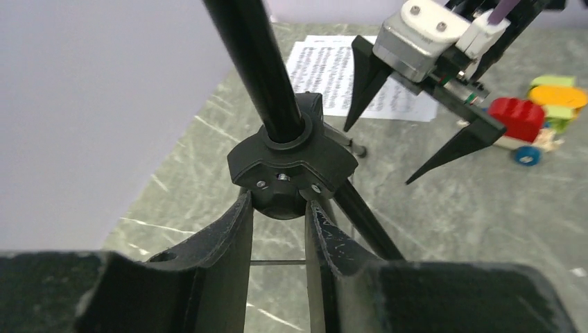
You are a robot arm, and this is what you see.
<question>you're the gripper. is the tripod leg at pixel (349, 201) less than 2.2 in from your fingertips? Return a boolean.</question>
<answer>True</answer>
